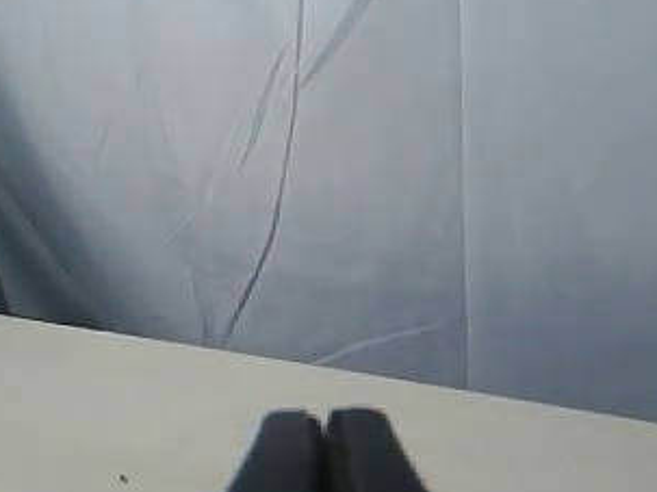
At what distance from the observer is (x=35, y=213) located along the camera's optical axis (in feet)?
3.67

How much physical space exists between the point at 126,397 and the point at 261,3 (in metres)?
0.33

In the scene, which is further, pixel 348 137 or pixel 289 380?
pixel 348 137

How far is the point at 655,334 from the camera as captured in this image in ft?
2.77

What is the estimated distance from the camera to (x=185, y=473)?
2.318 ft

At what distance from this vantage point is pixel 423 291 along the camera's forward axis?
3.017 ft

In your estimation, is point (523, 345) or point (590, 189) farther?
point (523, 345)

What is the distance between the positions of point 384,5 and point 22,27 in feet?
1.23

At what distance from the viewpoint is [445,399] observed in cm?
77.7

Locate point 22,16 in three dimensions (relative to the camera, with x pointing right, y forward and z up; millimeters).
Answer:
(-285, 993, 215)

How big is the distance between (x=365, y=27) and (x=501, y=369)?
1.027 feet

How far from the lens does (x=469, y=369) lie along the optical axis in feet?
3.06

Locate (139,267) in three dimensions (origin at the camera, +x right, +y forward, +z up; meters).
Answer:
(-0.186, 1.053, -0.021)

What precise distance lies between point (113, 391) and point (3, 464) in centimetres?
11.1

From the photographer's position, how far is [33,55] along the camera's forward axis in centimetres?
100.7

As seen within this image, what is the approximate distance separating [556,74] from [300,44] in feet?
0.69

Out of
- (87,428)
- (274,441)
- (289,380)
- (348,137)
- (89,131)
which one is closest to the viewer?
(274,441)

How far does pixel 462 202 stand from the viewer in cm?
86.7

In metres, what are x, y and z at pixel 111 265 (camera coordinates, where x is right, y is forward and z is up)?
(-0.217, 1.073, -0.019)

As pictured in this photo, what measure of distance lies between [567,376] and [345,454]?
0.81 meters

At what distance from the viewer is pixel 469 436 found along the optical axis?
73.3cm

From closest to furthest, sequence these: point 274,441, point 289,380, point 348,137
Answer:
point 274,441
point 289,380
point 348,137

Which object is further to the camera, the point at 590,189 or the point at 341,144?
the point at 341,144
